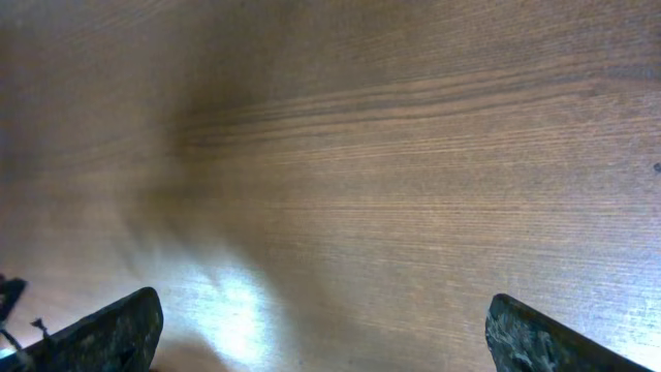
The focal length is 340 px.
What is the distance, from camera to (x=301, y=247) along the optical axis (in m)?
0.333

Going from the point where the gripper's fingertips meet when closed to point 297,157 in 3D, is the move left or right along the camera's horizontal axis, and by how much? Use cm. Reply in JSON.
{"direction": "left", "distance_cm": 2.8}

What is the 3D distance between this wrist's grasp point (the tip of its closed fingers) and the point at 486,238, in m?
0.195

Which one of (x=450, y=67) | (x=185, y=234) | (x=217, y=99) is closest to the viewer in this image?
(x=450, y=67)

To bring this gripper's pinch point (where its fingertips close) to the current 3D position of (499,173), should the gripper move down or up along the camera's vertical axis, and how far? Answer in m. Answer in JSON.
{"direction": "up", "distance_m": 0.044}

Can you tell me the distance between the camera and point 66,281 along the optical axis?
58.3cm

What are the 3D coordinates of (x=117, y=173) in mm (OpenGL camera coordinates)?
(-299, 17, -474)

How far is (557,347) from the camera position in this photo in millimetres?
67

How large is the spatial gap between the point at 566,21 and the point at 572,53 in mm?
21

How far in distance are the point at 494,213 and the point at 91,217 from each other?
0.565m

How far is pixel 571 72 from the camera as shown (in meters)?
0.215

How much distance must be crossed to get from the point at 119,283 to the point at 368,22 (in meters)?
0.503

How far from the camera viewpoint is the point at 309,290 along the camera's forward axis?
33.3 centimetres

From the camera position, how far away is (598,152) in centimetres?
21.2

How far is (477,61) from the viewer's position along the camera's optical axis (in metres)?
0.241

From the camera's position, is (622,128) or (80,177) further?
(80,177)

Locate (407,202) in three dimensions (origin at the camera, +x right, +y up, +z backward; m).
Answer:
(0.066, -0.014, -0.276)

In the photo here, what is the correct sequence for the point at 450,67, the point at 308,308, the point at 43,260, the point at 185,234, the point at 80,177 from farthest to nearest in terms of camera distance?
the point at 43,260
the point at 80,177
the point at 185,234
the point at 308,308
the point at 450,67

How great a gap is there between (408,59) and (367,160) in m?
0.087

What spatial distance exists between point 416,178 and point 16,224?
2.628 feet

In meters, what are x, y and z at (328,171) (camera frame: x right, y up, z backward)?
(0.001, 0.013, -0.308)

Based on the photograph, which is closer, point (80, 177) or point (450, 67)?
point (450, 67)

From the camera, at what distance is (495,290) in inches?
9.86

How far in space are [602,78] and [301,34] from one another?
0.762 feet

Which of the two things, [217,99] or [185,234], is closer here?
[217,99]

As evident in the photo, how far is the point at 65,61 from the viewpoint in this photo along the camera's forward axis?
0.511 meters

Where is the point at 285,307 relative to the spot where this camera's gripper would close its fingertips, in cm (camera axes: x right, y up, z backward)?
(-4.4, -9.3, -25.6)
